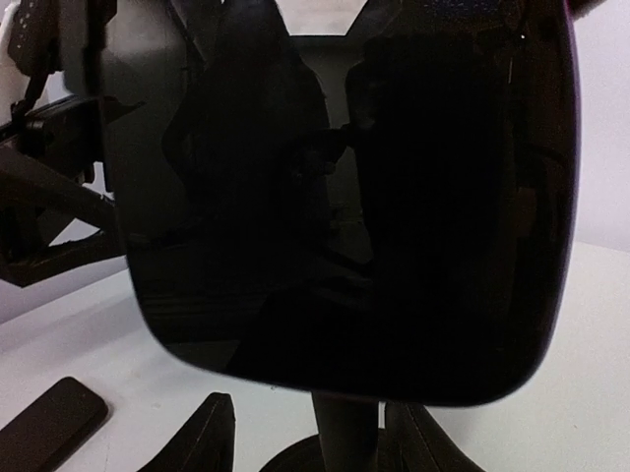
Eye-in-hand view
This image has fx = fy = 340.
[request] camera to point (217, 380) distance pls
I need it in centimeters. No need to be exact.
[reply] 23 cm
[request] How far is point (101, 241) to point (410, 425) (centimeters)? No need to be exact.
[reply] 13 cm
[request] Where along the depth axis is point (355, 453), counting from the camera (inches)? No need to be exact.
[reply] 3 in
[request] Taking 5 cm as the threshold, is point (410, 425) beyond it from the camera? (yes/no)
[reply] yes
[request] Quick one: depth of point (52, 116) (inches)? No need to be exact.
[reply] 5 in
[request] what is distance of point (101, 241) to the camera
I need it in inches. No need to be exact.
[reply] 5 in
